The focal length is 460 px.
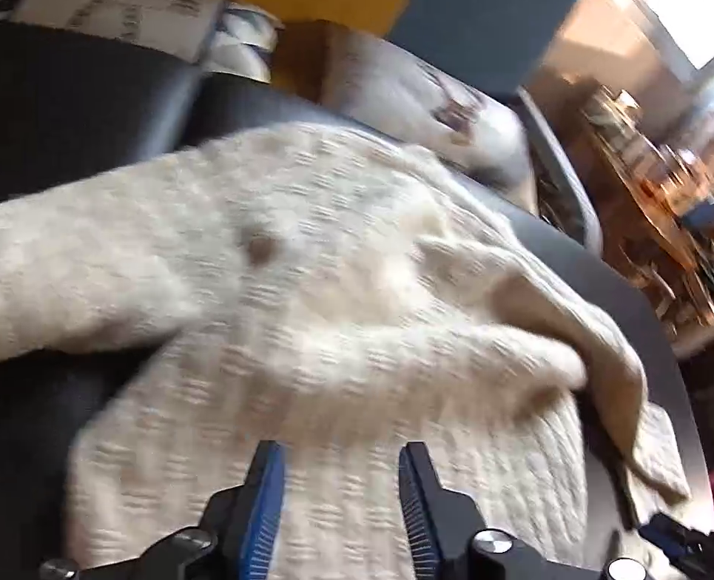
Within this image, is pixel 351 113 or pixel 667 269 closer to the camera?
pixel 351 113

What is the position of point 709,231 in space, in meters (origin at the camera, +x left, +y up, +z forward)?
(-1.683, 0.321, 1.668)

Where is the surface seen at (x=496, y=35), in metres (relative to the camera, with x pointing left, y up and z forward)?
(-0.319, 0.585, 0.881)

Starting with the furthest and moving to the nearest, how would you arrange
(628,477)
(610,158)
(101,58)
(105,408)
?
(610,158) > (628,477) > (101,58) > (105,408)

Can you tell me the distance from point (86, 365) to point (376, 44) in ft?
2.611

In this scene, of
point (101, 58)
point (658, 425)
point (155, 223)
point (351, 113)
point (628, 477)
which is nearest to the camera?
point (155, 223)

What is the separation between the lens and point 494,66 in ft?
3.071

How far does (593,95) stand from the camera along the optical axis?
1.249 metres

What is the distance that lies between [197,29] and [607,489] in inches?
30.70

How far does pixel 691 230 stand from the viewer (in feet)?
5.123

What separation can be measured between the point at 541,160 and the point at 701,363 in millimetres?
2177

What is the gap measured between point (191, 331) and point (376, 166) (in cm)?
23.8

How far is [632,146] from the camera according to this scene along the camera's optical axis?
118.3 cm

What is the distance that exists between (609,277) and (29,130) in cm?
75.5

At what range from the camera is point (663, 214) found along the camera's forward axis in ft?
4.164

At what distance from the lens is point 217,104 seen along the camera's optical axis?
0.352 metres

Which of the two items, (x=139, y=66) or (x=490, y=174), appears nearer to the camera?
(x=139, y=66)

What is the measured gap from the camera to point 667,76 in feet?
4.006

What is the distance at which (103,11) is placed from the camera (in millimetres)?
485

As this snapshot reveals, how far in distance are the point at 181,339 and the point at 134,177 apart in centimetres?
11.9

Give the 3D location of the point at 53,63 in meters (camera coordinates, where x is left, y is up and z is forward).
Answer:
(0.248, 0.197, 0.281)

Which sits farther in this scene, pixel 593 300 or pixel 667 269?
pixel 667 269

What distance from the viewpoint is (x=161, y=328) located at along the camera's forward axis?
0.684 feet
